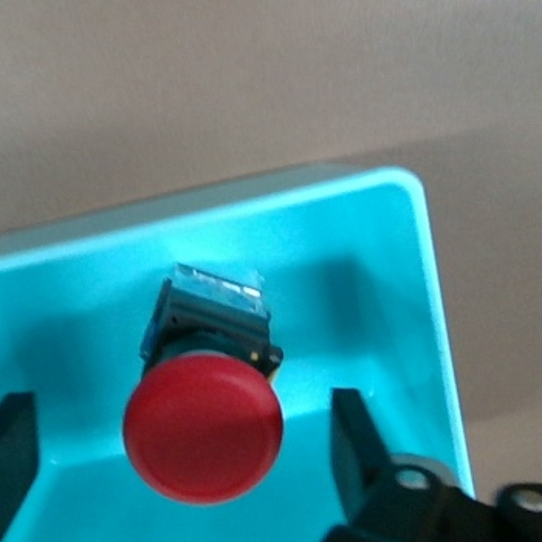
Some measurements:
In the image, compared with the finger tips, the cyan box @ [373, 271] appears higher.
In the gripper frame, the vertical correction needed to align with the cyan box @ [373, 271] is 3.2 cm up.
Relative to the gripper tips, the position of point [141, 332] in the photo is higher.
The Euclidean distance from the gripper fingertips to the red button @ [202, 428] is 2.7 cm.
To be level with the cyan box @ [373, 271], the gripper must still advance 3.2 cm.
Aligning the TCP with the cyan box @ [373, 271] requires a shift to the right.
